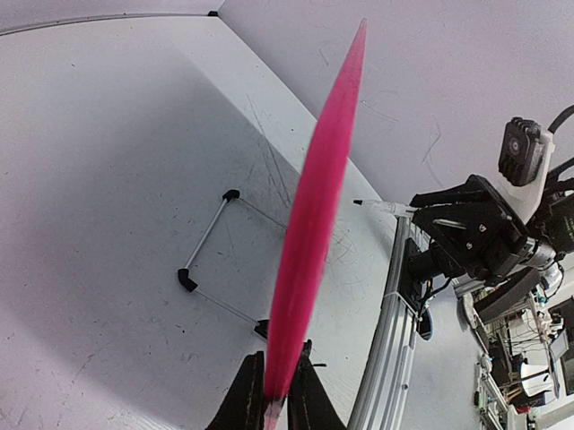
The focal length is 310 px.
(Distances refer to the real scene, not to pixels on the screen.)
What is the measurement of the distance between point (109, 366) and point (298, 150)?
0.477 m

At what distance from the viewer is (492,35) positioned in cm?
47.3

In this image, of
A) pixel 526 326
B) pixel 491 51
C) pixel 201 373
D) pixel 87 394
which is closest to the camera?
pixel 87 394

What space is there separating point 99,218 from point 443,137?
698 millimetres

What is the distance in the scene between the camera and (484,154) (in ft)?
1.988

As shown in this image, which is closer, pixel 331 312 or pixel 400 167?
pixel 331 312

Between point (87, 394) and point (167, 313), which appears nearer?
point (87, 394)

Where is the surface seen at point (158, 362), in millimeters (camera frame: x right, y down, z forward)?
(-108, 137, 236)

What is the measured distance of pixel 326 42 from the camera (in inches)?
25.34

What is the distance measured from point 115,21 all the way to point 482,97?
2.480 ft

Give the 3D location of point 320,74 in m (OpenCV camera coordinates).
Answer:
(0.100, -0.326, 0.686)

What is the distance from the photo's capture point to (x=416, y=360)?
0.494 metres

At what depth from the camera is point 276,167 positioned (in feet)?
1.641

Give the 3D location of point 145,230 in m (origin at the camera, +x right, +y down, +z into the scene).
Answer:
(-0.137, 0.022, 0.294)

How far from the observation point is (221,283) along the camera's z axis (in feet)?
1.068

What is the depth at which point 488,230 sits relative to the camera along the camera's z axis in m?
0.224

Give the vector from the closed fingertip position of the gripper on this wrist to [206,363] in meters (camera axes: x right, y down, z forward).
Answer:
(-0.071, 0.097, 0.172)

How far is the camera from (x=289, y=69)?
2.313 feet

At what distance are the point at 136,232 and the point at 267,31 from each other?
63.0 centimetres

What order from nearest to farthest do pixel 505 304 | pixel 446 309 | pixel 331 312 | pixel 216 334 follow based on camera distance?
pixel 216 334
pixel 331 312
pixel 446 309
pixel 505 304

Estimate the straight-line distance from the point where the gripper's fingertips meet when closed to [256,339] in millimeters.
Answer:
243

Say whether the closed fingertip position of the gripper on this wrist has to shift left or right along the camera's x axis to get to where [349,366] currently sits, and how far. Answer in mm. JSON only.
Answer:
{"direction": "right", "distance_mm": 99}

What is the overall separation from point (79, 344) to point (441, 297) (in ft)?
2.602

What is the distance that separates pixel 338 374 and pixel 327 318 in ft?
0.267

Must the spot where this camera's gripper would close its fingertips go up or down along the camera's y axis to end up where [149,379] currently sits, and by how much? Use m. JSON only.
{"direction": "down", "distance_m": 0.096}

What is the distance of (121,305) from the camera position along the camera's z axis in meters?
0.240

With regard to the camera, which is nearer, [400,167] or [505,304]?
[400,167]
